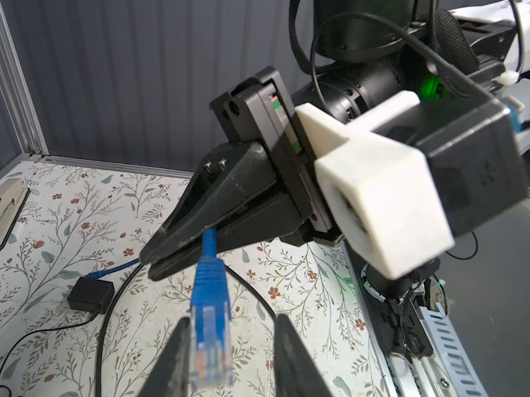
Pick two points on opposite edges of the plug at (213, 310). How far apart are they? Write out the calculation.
True size ~ 1.3 cm
Edge pixels: (190, 311), (230, 310)
Size in the image = sqrt((230 - 190)**2 + (311 - 310)**2) = 40 px
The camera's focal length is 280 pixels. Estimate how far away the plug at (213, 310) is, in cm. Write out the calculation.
Distance from the camera = focal length * true size / size in the image = 280 * 1.3 / 40 = 9.1 cm
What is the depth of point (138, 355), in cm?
35.5
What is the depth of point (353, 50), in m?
0.162
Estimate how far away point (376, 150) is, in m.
0.081
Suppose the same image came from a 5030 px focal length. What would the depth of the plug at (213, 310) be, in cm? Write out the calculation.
Distance from the camera = focal length * true size / size in the image = 5030 * 1.3 / 40 = 163.5 cm
